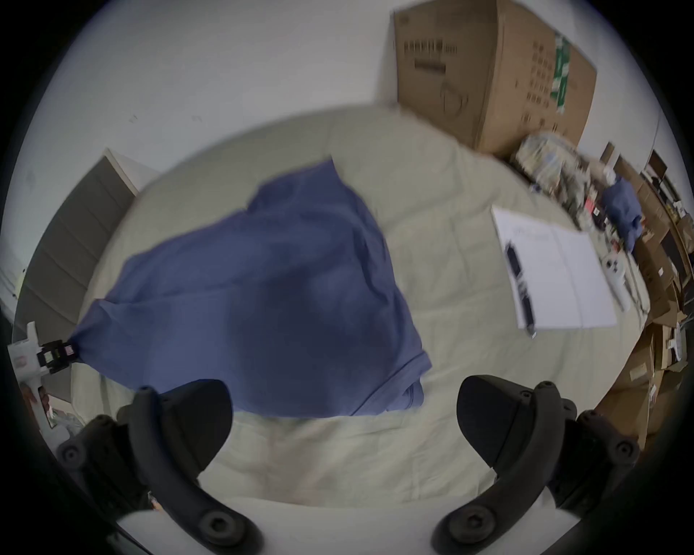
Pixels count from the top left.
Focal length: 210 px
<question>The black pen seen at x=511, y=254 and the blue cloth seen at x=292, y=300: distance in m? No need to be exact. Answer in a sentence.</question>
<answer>Going straight from the black pen seen at x=511, y=254 to the blue cloth seen at x=292, y=300 covers 0.31 meters.</answer>
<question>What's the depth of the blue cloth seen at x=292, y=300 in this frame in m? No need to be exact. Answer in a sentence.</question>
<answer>The range from the camera to the blue cloth seen at x=292, y=300 is 0.23 meters.</answer>
